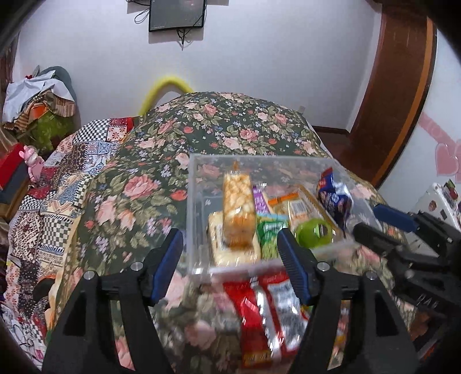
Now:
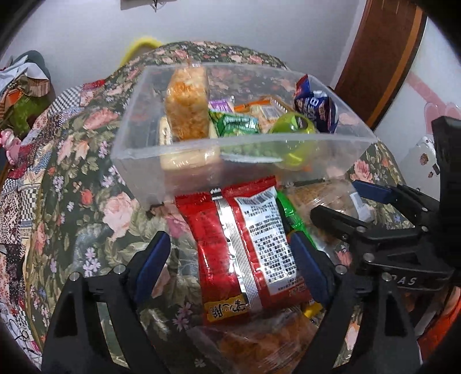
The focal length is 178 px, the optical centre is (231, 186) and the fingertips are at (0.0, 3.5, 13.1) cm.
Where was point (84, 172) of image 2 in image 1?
[134, 246]
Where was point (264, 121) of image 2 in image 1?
[292, 217]
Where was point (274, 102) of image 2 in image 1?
[301, 194]
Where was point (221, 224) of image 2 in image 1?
[258, 307]
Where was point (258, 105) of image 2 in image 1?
[289, 200]
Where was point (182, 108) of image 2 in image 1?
[237, 231]
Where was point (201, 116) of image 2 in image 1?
[250, 234]
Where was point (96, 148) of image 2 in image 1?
[142, 224]
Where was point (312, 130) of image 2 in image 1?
[330, 235]
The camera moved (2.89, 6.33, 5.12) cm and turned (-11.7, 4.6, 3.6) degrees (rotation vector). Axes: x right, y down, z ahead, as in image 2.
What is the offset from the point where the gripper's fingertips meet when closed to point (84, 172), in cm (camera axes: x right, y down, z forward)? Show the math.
In image 1: (134, 246)
Lens distortion: too large to triangulate
Depth ≈ 15.7 cm
Right of the camera ≈ -17.4 cm
Down from the camera ≈ -1.6 cm
From the fingertips = (right, down, depth) - fingertips = (-17.4, -1.6, 15.7) - (0.0, 3.5, 13.1) = (-17.4, -5.1, 2.6) cm
Between the fingers? no
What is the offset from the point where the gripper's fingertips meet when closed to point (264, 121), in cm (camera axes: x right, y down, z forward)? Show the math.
In image 1: (292, 217)
Lens distortion: too large to triangulate
Depth ≈ 18.6 cm
Right of the camera ≈ 3.7 cm
Down from the camera ≈ -7.2 cm
From the fingertips = (right, down, depth) - fingertips = (3.7, -7.2, 18.6) - (0.0, 3.5, 13.1) = (3.7, -10.7, 5.5) cm
Between the fingers? no
